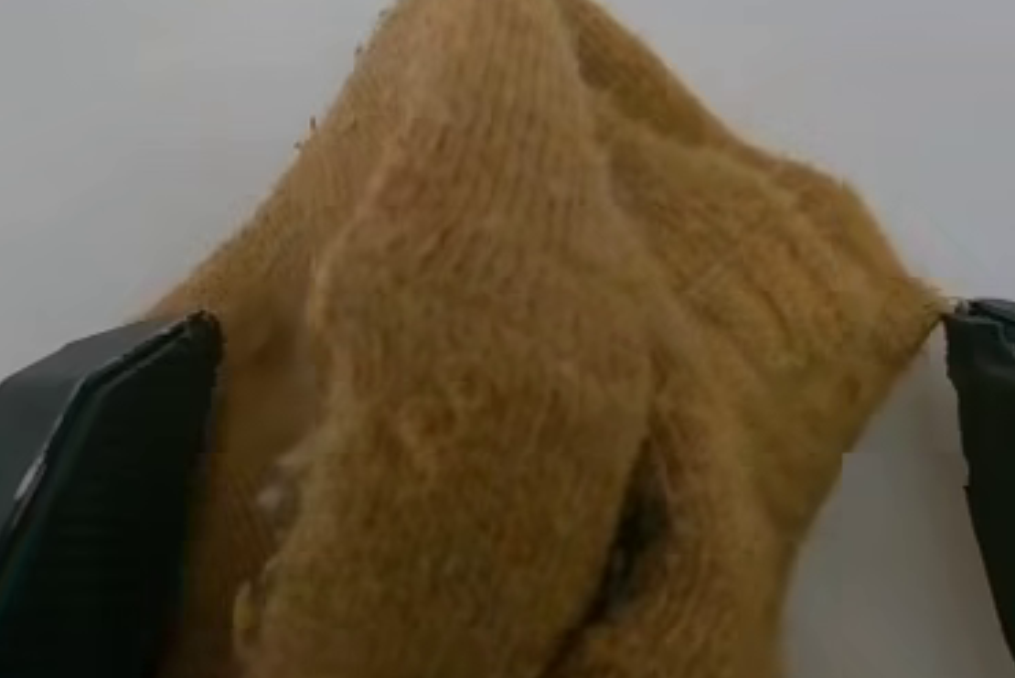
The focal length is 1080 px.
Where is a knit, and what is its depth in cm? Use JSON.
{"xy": [566, 344], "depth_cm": 7.1}
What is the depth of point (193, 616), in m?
0.08
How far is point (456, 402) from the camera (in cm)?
6.8
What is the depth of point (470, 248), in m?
0.07
